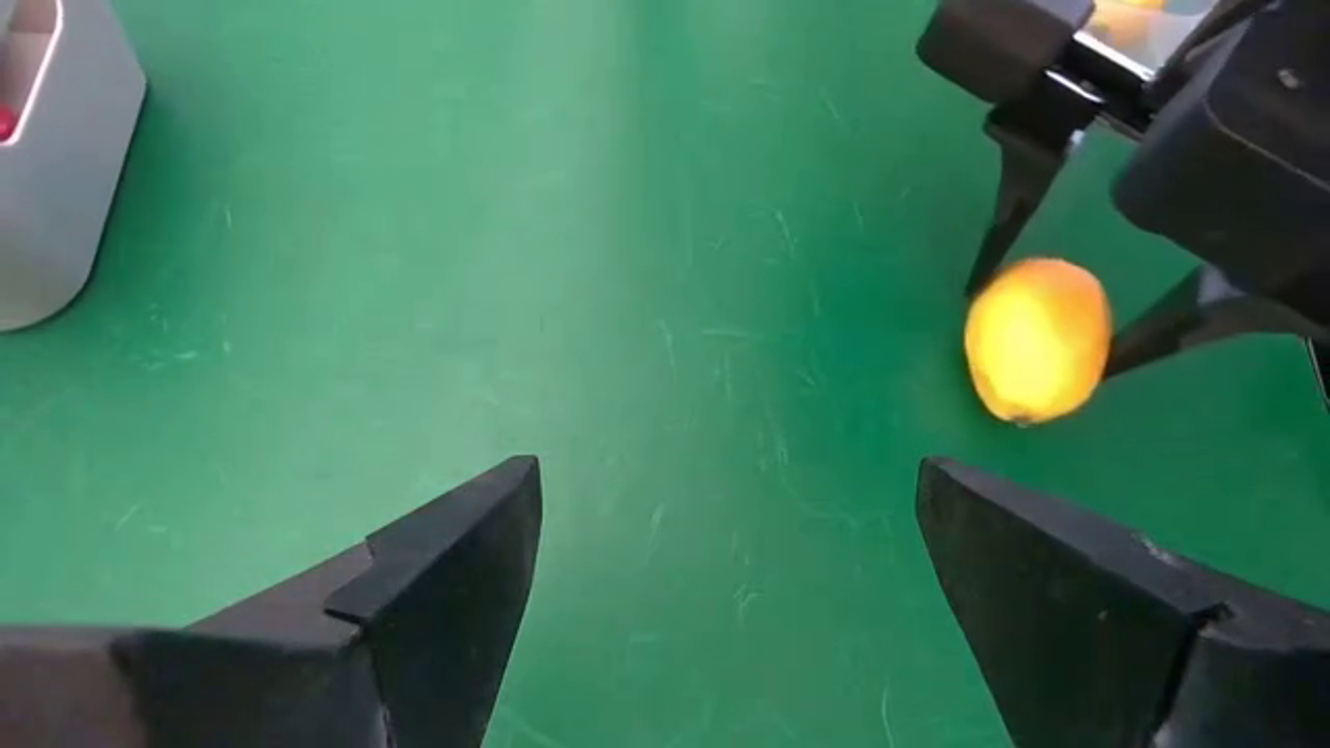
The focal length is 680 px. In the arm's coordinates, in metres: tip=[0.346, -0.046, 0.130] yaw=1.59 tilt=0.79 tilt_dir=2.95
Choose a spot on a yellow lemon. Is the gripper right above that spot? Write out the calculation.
Yellow lemon: pixel (1042, 314)
Spot straight below the gripper: (622, 594)
Gap right in the picture ≈ 0.144 m
Gap up in the picture ≈ 0.093 m
Picture right, in the arm's axes = (cos(yaw), sin(yaw)) = (cos(1.59), sin(1.59)) = (-0.019, 1.000)
Picture up, in the arm's axes = (-sin(yaw), cos(yaw)) = (-1.000, -0.019)
Move = gap right × picture right + gap up × picture up = 0.144 × (-0.019, 1.000) + 0.093 × (-1.000, -0.019) = (-0.096, 0.142) m
Goal = tip + move = (0.346, -0.046) + (-0.096, 0.142) = (0.250, 0.096) m
Distance to move = √((-0.096)² + 0.142²) = 0.171 m
Lined up (within 0.02 m)? 0.171 ≥ 0.02, so no
